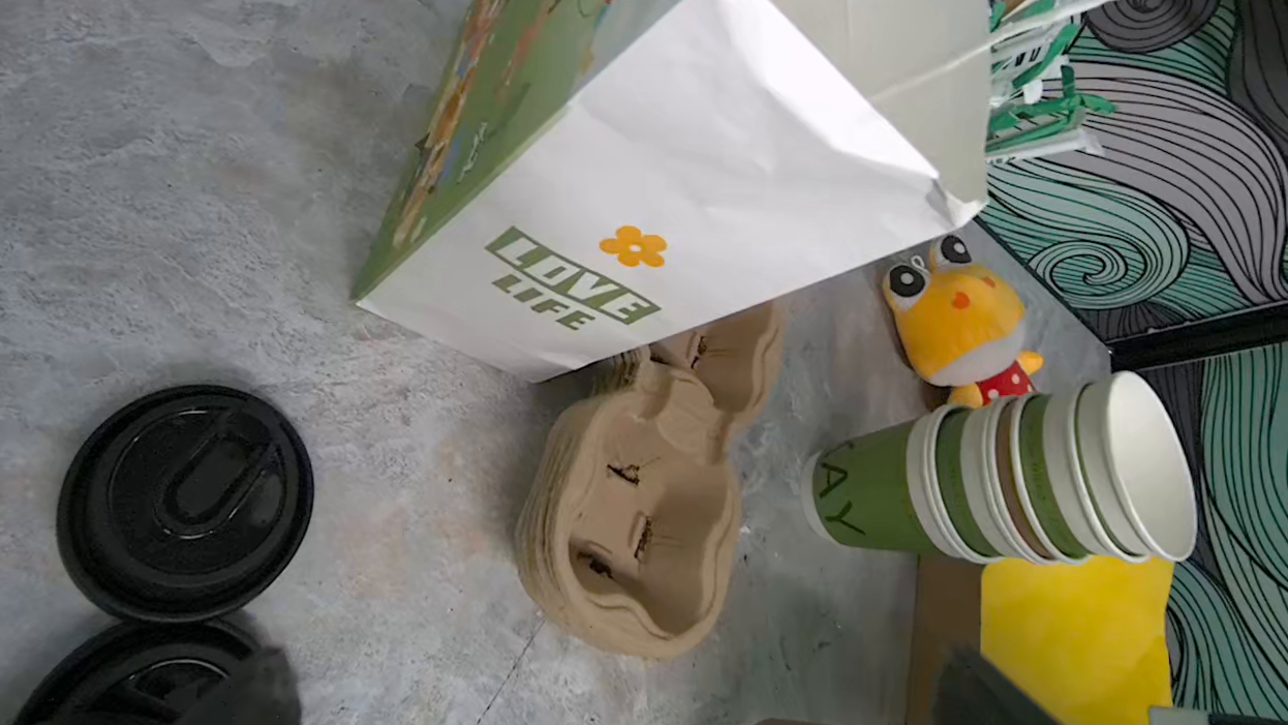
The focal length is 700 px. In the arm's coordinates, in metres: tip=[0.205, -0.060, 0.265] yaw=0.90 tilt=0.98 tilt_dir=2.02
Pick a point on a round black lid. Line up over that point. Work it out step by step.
Round black lid: at (187, 494)
Where the gripper would land: (272, 609)
Offset right in the picture ≈ -0.041 m
Offset up in the picture ≈ 0.040 m
Picture right, in the arm's axes = (cos(yaw), sin(yaw)) = (cos(0.90), sin(0.90)) = (0.622, 0.783)
Picture up, in the arm's axes = (-sin(yaw), cos(yaw)) = (-0.783, 0.622)
Move = offset right * picture right + offset up * picture up = -0.041 * (0.622, 0.783) + 0.040 * (-0.783, 0.622) = (-0.057, -0.007) m
New position = tip + move = (0.205, -0.060) + (-0.057, -0.007) = (0.148, -0.067) m
Distance to move = sqrt((-0.057)^2 + (-0.007)^2) = 0.057 m
Already lined up (within 0.02 m)? 0.057 >= 0.02, so no
